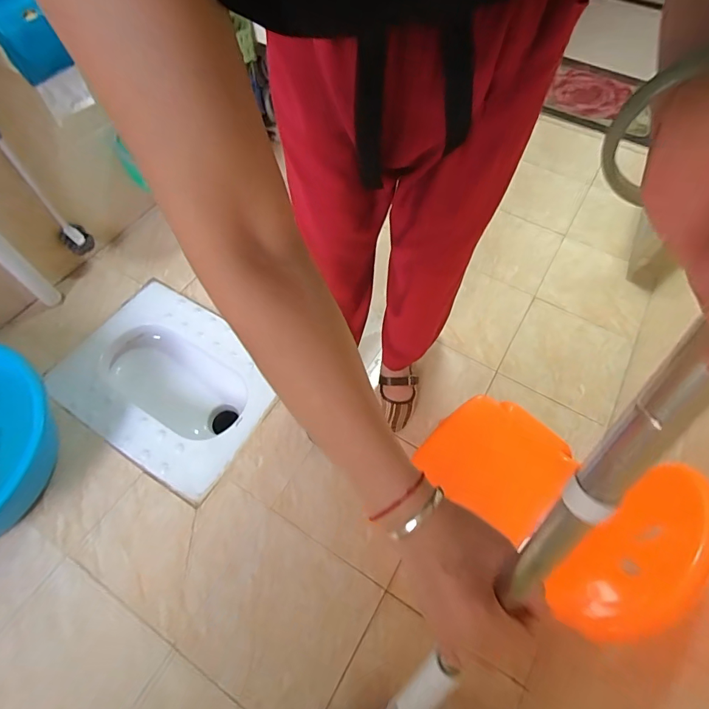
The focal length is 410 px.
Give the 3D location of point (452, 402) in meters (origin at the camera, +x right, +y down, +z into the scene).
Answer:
(0.250, 0.124, 1.039)

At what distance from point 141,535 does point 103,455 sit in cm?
21.3

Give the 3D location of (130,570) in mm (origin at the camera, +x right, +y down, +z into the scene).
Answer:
(-458, 441, 829)

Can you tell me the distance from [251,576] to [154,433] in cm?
40.2

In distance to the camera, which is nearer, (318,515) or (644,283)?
(318,515)

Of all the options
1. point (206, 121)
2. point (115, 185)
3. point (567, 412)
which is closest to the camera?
point (206, 121)

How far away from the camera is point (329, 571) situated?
83.9cm

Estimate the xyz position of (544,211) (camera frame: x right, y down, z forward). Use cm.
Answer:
(63.2, -47.6, 134.9)

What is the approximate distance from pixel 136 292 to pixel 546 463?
1.14 metres

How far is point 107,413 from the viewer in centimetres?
99.8

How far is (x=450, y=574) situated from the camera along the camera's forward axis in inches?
10.74

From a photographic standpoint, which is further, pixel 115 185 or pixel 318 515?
pixel 115 185

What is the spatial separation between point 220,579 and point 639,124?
2103 millimetres

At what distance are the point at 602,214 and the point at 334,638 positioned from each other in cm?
161.9

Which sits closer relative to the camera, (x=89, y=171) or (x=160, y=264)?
(x=89, y=171)

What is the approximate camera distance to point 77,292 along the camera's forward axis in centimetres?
115.2

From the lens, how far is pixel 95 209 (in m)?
1.14

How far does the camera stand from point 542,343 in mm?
1114

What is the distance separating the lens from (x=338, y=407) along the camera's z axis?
0.27 meters

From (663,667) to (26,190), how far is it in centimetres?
159.9

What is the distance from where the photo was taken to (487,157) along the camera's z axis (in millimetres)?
490

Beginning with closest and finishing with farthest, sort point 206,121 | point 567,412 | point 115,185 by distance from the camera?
point 206,121 → point 567,412 → point 115,185

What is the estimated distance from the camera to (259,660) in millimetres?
766
